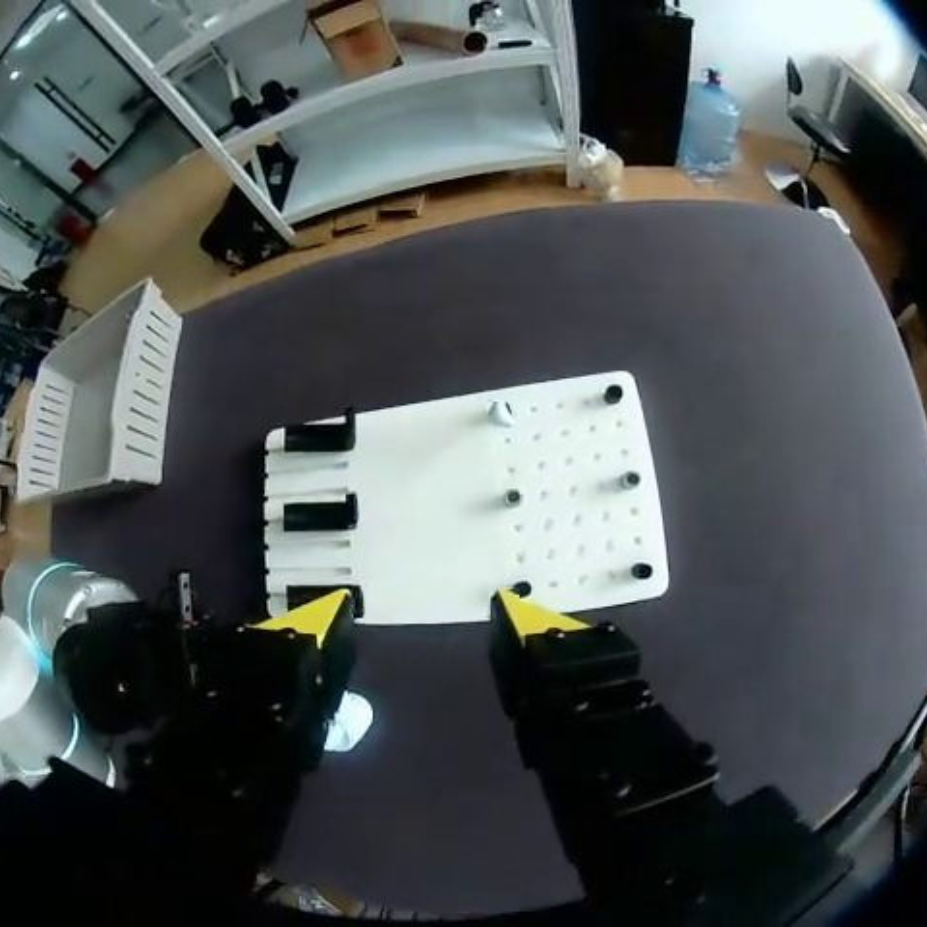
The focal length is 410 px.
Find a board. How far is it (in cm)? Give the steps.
Position in the image: (477, 503)
Endpoints: (443, 398), (473, 620)
Span in pixels = √((473 - 443)² + (620 - 398)²) = 224 px
True span ≈ 15.9 cm
Depth = focal length × true span / span in pixels = 410 × 15.9 / 224 = 29.1 cm
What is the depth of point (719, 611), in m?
0.217
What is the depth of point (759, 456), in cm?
23.3
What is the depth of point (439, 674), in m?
0.258
